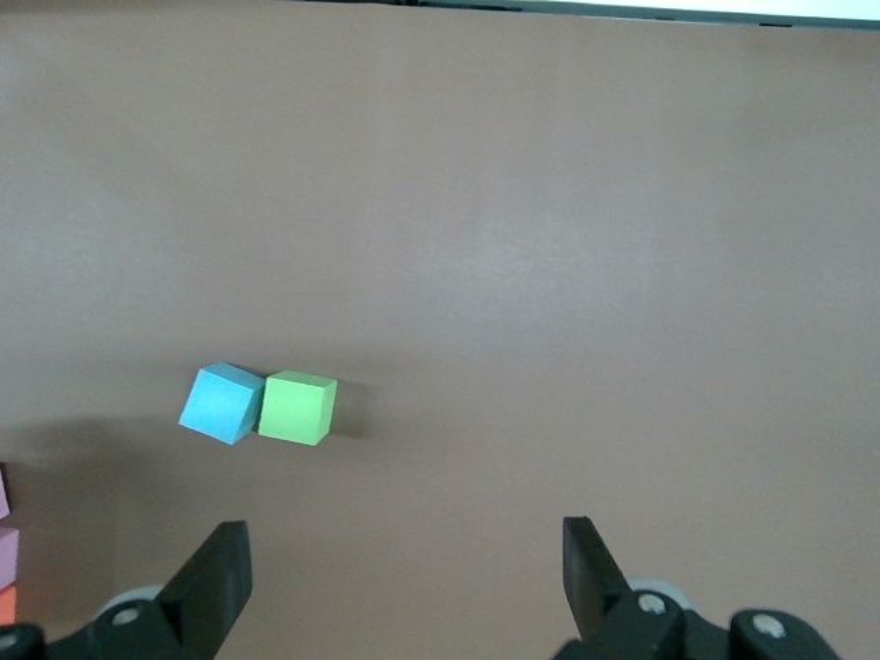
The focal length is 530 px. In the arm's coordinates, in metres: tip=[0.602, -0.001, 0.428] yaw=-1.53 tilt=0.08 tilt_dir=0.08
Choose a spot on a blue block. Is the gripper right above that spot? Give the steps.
Blue block: at (224, 402)
Spot straight below the gripper: (431, 370)
Gap right in the image ≈ -0.207 m
Gap up in the image ≈ -0.024 m
Image right, in the arm's axes = (cos(yaw), sin(yaw)) = (cos(-1.53), sin(-1.53)) = (0.041, -0.999)
Image up, in the arm's axes = (-sin(yaw), cos(yaw)) = (0.999, 0.041)
Move = gap right · image right + gap up · image up = -0.207 · (0.041, -0.999) + (-0.024) · (0.999, 0.041) = (-0.032, 0.206) m
New position = tip + move = (0.602, -0.001) + (-0.032, 0.206) = (0.570, 0.205) m
Distance to move = √((-0.032)² + 0.206²) = 0.208 m
Lined up (within 0.02 m)? 0.208 ≥ 0.02, so no
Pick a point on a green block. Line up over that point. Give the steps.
Green block: at (297, 399)
Spot straight below the gripper: (431, 370)
Gap right in the image ≈ -0.134 m
Gap up in the image ≈ -0.022 m
Image right, in the arm's axes = (cos(yaw), sin(yaw)) = (cos(-1.53), sin(-1.53)) = (0.041, -0.999)
Image up, in the arm's axes = (-sin(yaw), cos(yaw)) = (0.999, 0.041)
Move = gap right · image right + gap up · image up = -0.134 · (0.041, -0.999) + (-0.022) · (0.999, 0.041) = (-0.027, 0.133) m
New position = tip + move = (0.602, -0.001) + (-0.027, 0.133) = (0.575, 0.132) m
Distance to move = √((-0.027)² + 0.133²) = 0.136 m
Already lined up (within 0.02 m)? 0.136 ≥ 0.02, so no
